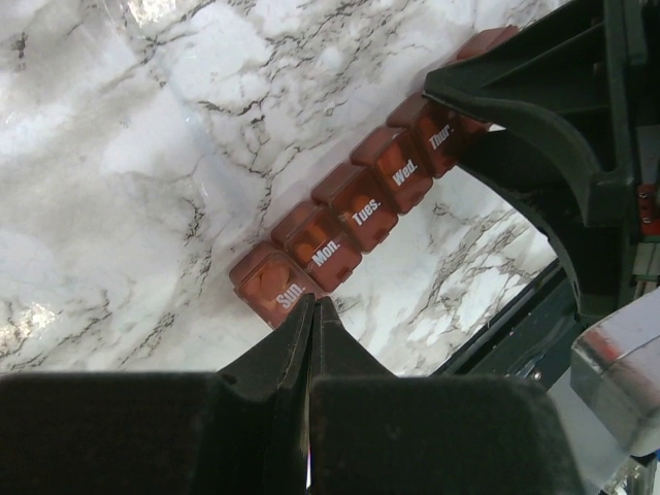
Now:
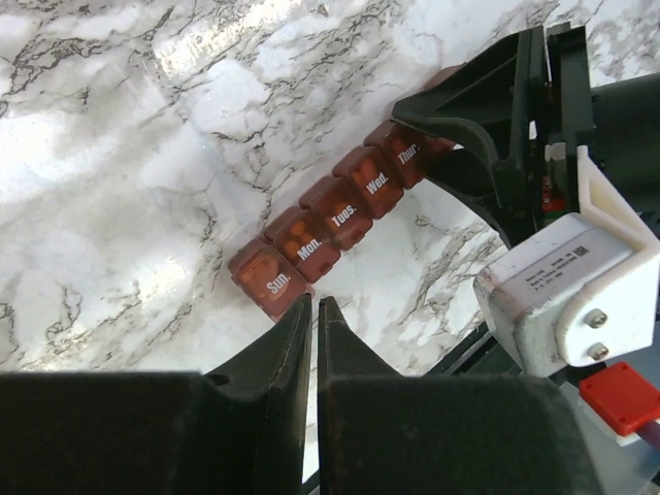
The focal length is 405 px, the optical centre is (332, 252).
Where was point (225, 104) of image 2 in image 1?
[215, 65]
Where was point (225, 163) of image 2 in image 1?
[215, 141]
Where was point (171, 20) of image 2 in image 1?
out of view
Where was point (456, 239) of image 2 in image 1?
[474, 229]
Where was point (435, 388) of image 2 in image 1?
on the gripper
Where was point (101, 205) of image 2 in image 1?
[53, 196]
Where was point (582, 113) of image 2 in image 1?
out of view
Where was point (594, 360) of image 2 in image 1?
out of view
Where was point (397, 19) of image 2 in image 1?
out of view
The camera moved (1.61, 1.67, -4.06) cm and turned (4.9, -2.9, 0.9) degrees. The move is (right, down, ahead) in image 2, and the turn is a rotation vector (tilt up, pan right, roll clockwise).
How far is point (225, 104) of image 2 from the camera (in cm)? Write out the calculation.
Match in image 1: (215, 65)
Lens distortion: small
With the camera's turn undone = (215, 65) rotated by (-4.9, 2.9, -0.9) degrees = (238, 109)
Disparity in x = 238 − 225 = 13 px
Pixels from centre = 238 − 332 = -94 px
Depth = (focal length × move right − pixels from centre × move ahead) ÷ disparity = (405 × 1.61 − (-94) × (-4.06)) ÷ 13 = (652.05 − 381.64) ÷ 13 = 270.41 ÷ 13 = 20.8 cm
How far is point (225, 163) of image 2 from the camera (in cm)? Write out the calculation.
Match in image 1: (215, 141)
Lens distortion: small
With the camera's turn undone = (215, 141) rotated by (-4.9, 2.9, -0.9) degrees = (238, 180)
Disparity in y = 180 − 163 = 17 px
Pixels from centre = 180 − 252 = -72 px
Depth = (focal length × move down − pixels from centre × move ahead) ÷ disparity = (405 × 1.67 − (-72) × (-4.06)) ÷ 17 = (676.35 − 292.32) ÷ 17 = 384.03 ÷ 17 = 22.6 cm
